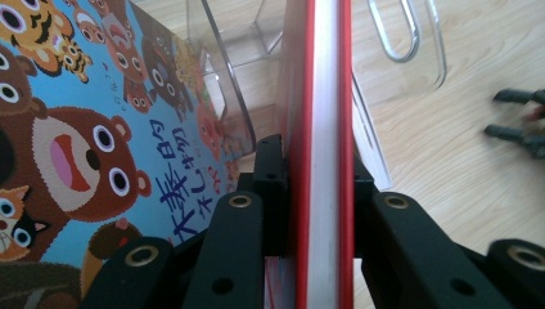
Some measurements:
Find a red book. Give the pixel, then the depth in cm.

(327, 97), 7.6 centimeters

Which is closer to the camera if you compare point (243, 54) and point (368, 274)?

Pretty sure it's point (368, 274).

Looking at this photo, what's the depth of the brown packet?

The camera can't see the brown packet from here.

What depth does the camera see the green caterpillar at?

This image doesn't seem to have a green caterpillar in it.

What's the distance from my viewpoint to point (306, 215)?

The camera is 6.9 centimeters from point (306, 215).

